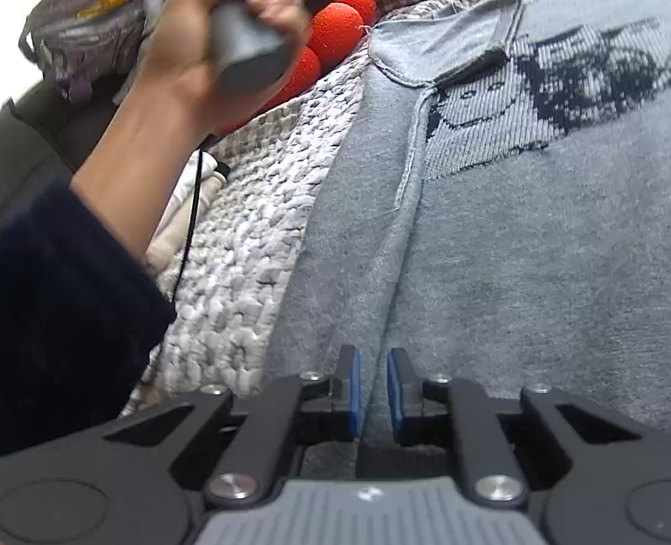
**Pick the nearer of pixel (484, 186) and pixel (501, 345).**
Pixel (501, 345)

**Quick check: how far is pixel (190, 48) from pixel (501, 345)? (in centimetres)**
22.0 cm

**When you look at this picture and think about how far things are from the camera, which would you say is nearer, pixel (617, 274) or pixel (255, 324)?**
Pixel (617, 274)

**Checking: how far is pixel (81, 131) from my camera right now? (in centimetres)**
80.3 cm

**Work out how far pixel (190, 48) is from the camera's viewpoint. (in centimetres)**
22.3 cm

**Pixel (280, 351) is how far from the camera? (in centimetres)**
24.6 cm

**How distant is pixel (255, 324) from pixel (81, 131)? (in centimetres)**
77.8 cm

**Can you estimate how far pixel (280, 351) is from pixel (617, 274)? (in centimetres)**
17.4 cm

